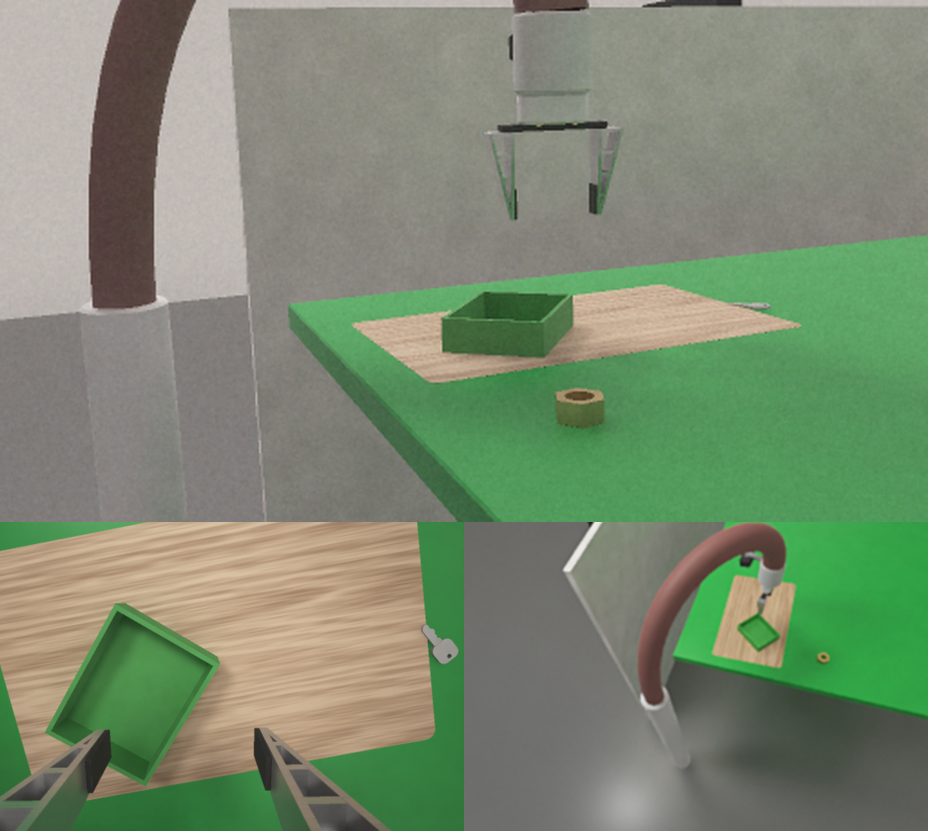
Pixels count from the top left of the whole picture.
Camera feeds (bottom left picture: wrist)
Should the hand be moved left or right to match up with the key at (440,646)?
I'm going with right.
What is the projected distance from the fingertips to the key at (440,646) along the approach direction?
The key at (440,646): 0.109 m.
